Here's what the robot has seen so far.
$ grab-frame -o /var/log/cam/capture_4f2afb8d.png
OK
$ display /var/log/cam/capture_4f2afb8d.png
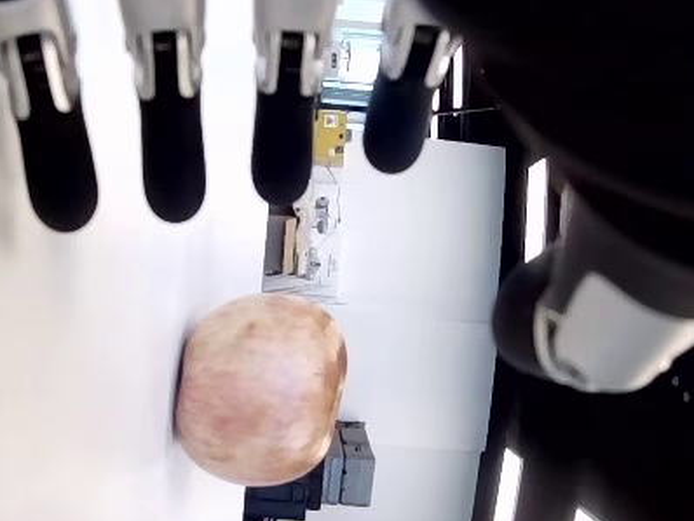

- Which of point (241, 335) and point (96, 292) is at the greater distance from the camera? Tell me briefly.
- I'd go with point (241, 335).
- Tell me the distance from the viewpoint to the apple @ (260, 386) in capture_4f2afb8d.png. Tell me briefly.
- Looks like 274 mm.
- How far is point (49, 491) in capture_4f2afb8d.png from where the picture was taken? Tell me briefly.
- Roughly 159 mm.
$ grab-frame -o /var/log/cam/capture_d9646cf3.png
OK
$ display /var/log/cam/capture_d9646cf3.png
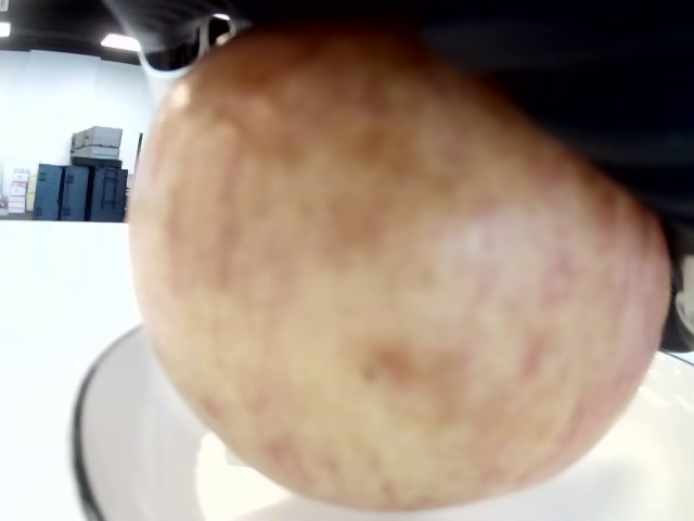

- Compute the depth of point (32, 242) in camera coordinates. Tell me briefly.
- The camera is 395 mm from point (32, 242).
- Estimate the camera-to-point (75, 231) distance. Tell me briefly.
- Point (75, 231) sits about 495 mm away.
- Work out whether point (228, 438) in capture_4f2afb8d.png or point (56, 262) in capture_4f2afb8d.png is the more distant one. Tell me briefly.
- Point (228, 438) in capture_4f2afb8d.png.
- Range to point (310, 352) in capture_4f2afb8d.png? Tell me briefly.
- That's 282 mm.
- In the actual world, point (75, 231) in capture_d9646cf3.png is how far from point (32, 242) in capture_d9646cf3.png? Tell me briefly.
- Looks like 101 mm.
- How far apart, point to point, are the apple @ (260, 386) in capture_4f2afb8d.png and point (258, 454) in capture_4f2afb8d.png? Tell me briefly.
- Just about 28 mm.
